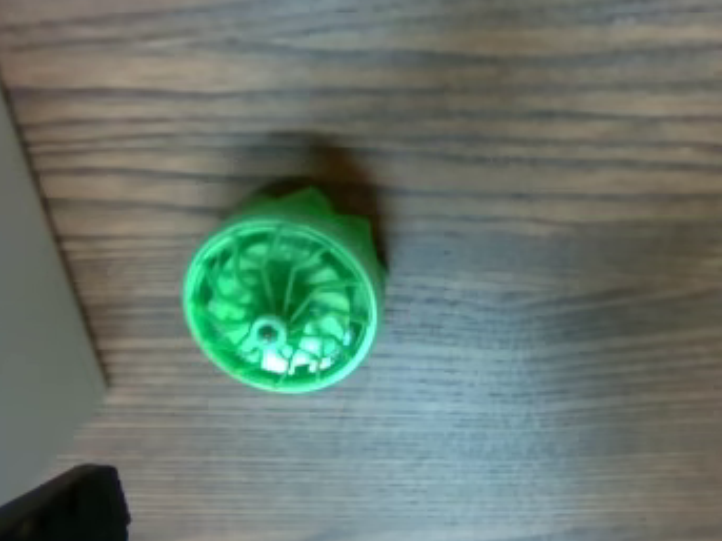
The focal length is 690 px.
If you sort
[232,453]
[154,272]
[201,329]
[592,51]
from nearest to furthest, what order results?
[592,51]
[201,329]
[154,272]
[232,453]

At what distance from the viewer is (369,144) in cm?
18.0

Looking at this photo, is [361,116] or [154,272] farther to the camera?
[154,272]

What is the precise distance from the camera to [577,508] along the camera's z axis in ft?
0.732

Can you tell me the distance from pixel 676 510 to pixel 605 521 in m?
0.024

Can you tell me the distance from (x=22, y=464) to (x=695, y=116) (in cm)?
19.3

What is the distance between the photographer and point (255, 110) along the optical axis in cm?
18.1

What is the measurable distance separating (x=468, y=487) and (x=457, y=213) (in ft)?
0.316

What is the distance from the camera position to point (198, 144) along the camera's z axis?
0.187 metres

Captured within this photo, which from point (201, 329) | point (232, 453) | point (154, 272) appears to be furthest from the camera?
point (232, 453)

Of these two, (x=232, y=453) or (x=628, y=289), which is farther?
(x=232, y=453)

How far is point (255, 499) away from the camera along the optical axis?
239mm

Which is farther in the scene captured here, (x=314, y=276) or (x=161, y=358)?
(x=161, y=358)

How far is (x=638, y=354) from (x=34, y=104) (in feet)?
0.597

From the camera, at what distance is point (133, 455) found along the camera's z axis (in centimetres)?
23.7

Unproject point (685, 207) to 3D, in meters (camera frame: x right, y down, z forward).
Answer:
(0.087, -0.017, 0.175)

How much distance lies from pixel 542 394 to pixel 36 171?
15.8cm

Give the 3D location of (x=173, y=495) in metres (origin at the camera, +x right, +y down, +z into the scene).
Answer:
(-0.063, 0.077, 0.243)

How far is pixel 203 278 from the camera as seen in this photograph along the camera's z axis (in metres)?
0.177

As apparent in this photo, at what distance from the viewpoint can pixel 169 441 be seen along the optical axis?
232 mm

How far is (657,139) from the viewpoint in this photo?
169mm

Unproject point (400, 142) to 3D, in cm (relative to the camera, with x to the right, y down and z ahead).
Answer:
(1.1, -3.4, 17.9)
